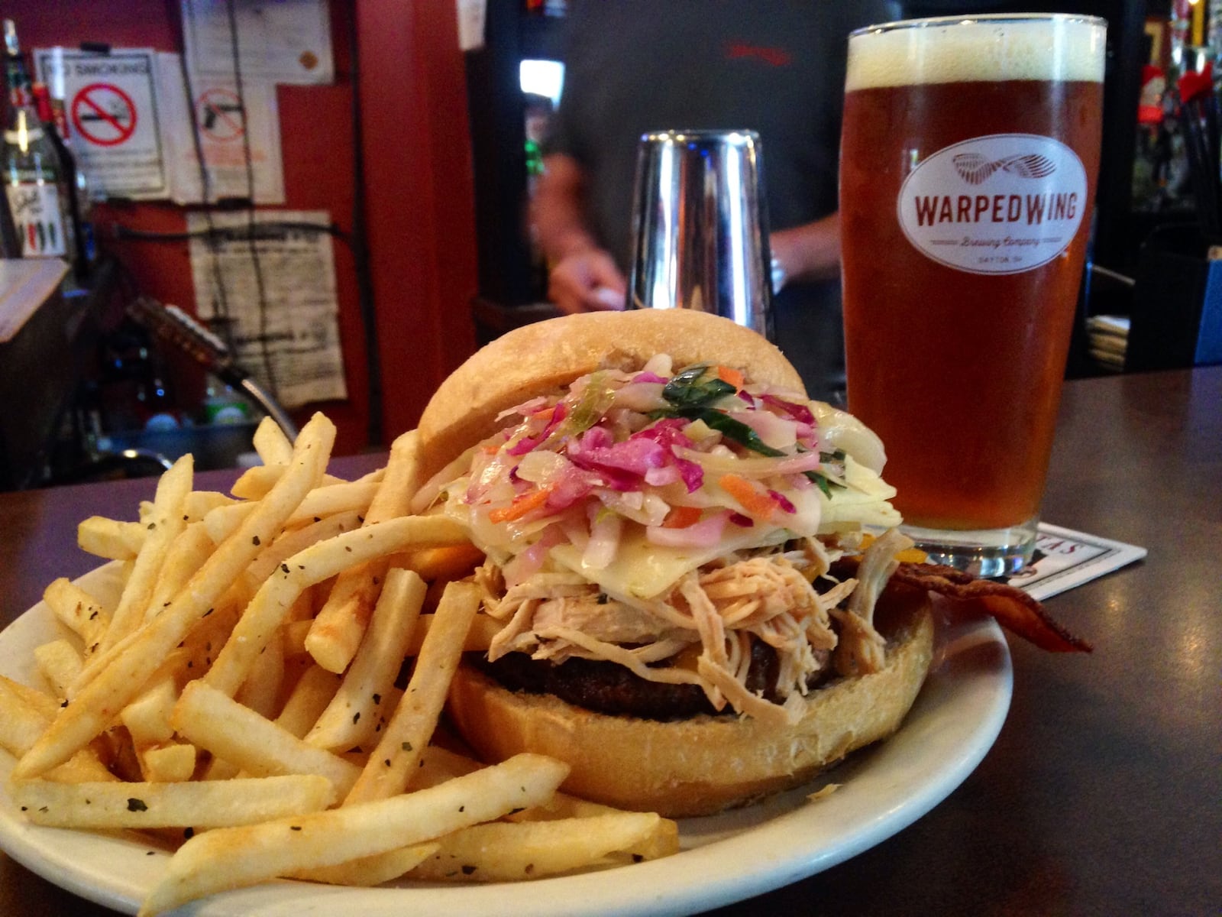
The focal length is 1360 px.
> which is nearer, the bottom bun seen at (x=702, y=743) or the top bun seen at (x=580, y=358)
bottom bun
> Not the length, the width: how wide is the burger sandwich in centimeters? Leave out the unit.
11.7
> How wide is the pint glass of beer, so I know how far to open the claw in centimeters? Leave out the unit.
6.8
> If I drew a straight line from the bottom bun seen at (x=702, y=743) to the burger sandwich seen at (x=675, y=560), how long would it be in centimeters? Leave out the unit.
4.1
